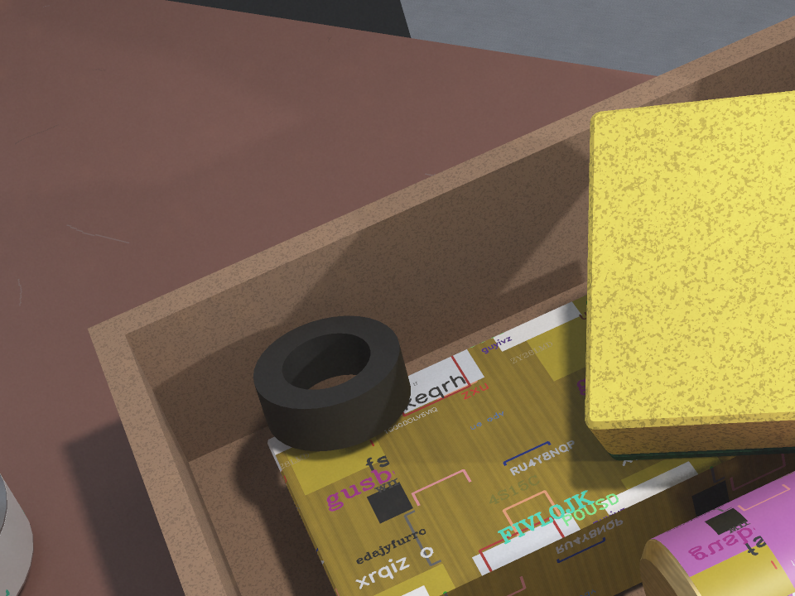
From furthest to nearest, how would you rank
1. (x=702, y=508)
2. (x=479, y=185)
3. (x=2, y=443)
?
(x=2, y=443), (x=479, y=185), (x=702, y=508)

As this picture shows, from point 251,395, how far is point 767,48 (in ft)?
0.769

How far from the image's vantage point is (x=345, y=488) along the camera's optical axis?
606 mm

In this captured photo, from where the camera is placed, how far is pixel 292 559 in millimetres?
641

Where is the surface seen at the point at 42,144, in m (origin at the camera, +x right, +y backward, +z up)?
(-0.173, -0.869, 0.075)

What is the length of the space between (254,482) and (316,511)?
75 millimetres

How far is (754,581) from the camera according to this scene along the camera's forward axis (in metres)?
0.499

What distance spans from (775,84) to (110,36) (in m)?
0.386

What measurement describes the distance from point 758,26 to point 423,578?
1828 mm

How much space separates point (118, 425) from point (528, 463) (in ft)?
0.652

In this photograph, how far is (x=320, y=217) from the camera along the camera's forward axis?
2.554ft

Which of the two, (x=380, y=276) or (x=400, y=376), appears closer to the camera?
(x=400, y=376)

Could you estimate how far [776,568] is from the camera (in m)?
0.500

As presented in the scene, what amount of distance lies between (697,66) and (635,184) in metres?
0.110

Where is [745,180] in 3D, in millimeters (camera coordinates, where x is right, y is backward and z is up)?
(111, -566, 37)

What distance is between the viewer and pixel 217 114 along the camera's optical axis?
851 millimetres

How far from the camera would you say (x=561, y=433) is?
23.61 inches

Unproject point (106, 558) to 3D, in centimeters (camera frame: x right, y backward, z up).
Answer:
(-10.9, -66.7, -9.8)

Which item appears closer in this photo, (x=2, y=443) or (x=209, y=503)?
(x=209, y=503)

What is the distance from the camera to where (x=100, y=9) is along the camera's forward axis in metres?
0.944

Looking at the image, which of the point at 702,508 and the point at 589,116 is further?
the point at 589,116

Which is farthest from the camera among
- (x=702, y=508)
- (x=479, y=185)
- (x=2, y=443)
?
(x=2, y=443)

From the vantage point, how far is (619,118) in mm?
589
